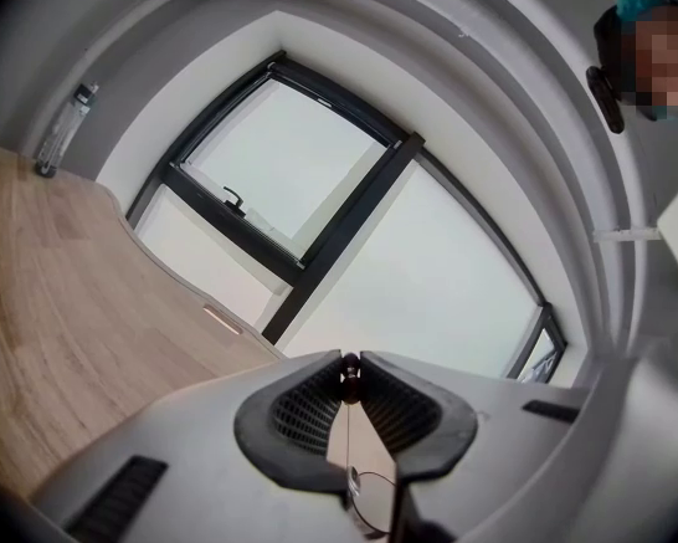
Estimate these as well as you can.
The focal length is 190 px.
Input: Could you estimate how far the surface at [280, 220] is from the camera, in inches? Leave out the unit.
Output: 32.4
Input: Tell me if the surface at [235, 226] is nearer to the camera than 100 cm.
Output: Yes
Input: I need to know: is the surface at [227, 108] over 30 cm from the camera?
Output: Yes
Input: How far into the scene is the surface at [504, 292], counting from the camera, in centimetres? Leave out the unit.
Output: 101.9
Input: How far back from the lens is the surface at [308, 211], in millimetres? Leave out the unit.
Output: 834
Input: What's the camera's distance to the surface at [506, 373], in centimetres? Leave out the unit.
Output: 106.7
